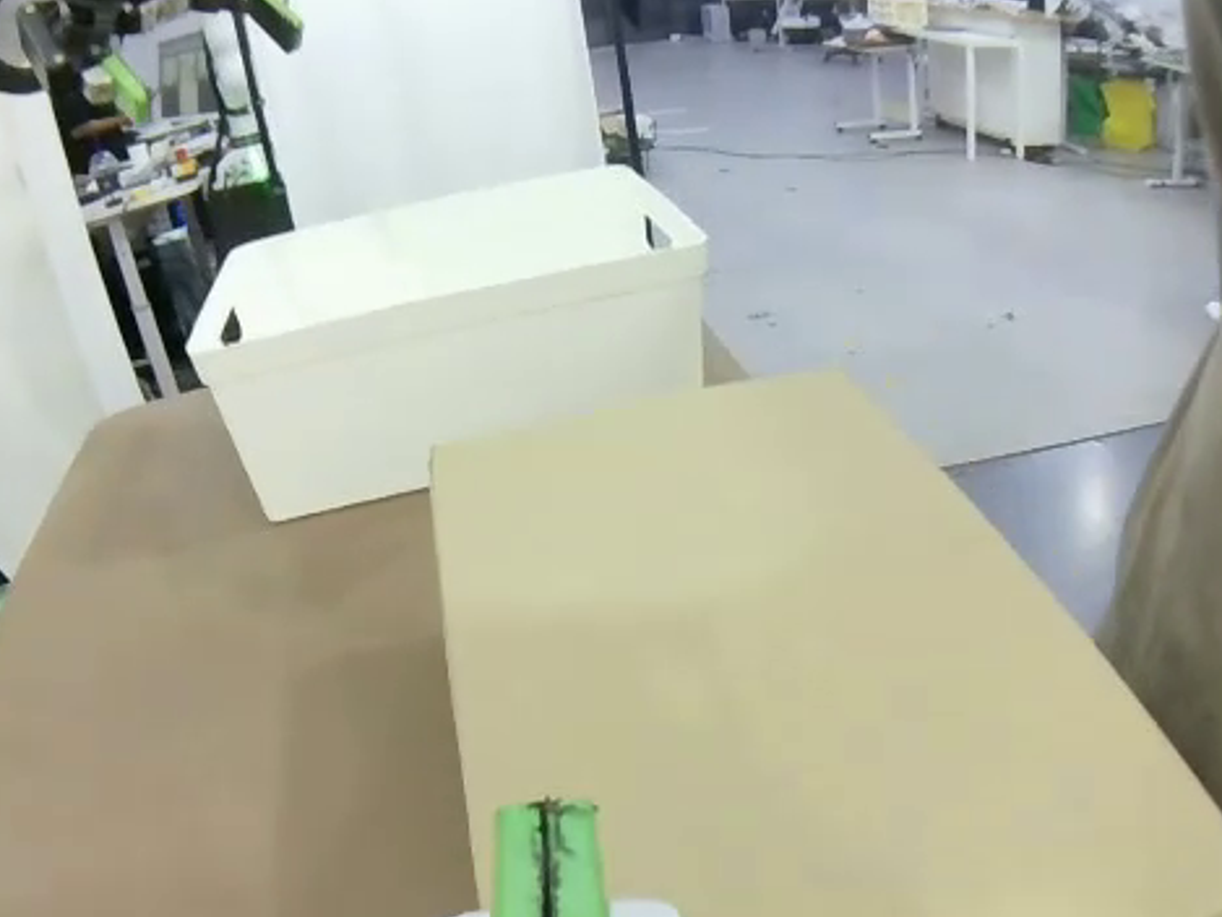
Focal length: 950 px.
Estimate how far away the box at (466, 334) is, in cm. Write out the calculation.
Actual span ≈ 33.0 cm
Endpoints: (214, 393), (702, 279)
Apparent span = √((702 − 214)² + (393 − 279)²) = 501 px
Distance = focal length × actual span ÷ apparent span = 950 × 33.0 ÷ 501 = 62.6 cm
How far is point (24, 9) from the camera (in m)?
0.387
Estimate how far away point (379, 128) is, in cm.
248.7
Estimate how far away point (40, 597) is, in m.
0.635
